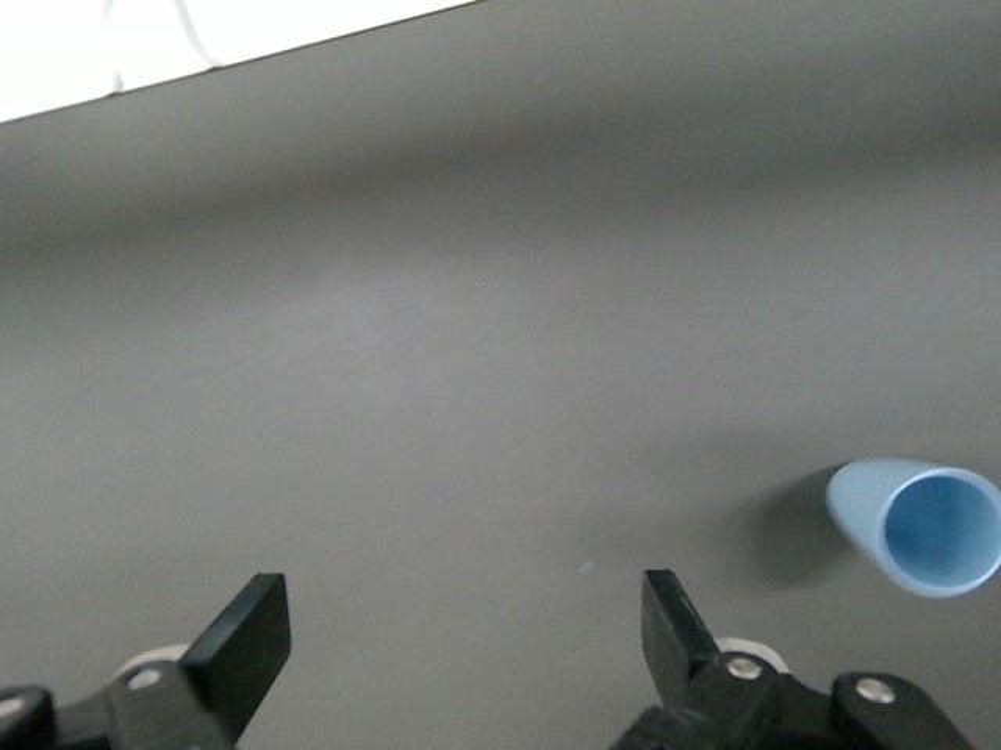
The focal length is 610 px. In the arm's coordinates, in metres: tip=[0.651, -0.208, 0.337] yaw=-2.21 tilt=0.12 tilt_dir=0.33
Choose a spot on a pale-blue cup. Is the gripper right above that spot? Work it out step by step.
Pale-blue cup: at (929, 553)
Where the gripper would land: (535, 448)
Offset right in the image ≈ 0.285 m
Offset up in the image ≈ -0.073 m
Image right, in the arm's axes = (cos(yaw), sin(yaw)) = (cos(-2.21), sin(-2.21)) = (-0.597, -0.803)
Image up, in the arm's axes = (-sin(yaw), cos(yaw)) = (0.803, -0.597)
Move = offset right · image right + offset up · image up = 0.285 · (-0.597, -0.803) + (-0.073) · (0.803, -0.597) = (-0.229, -0.185) m
New position = tip + move = (0.651, -0.208) + (-0.229, -0.185) = (0.422, -0.393) m
Length of the move = √((-0.229)² + (-0.185)²) = 0.294 m
Lined up (within 0.02 m)? 0.294 ≥ 0.02, so no
